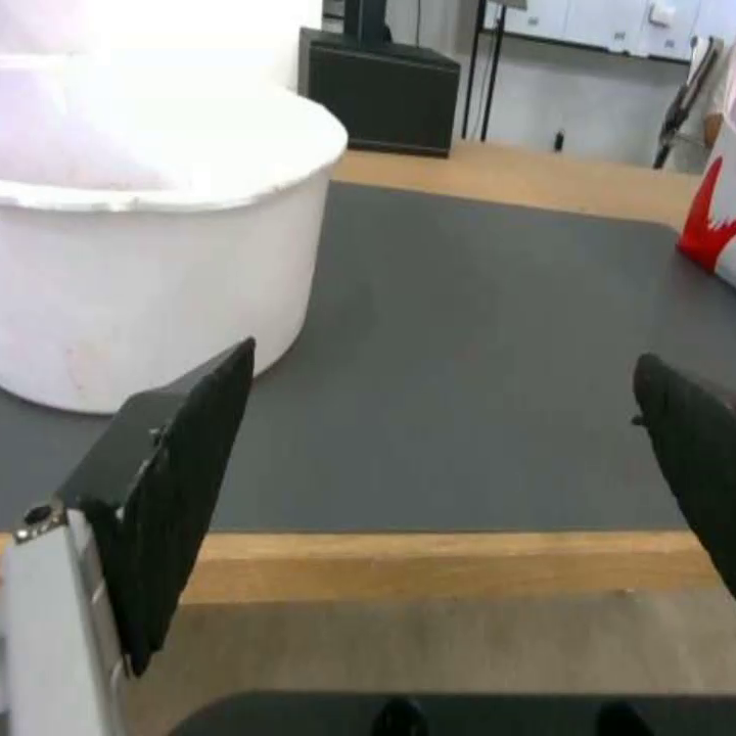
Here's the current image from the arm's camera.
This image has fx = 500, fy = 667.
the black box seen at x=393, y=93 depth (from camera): 64.5 cm
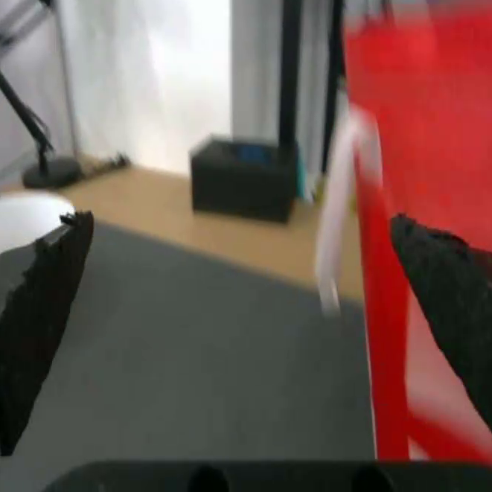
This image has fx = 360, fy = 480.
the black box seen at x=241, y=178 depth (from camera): 70.8 cm
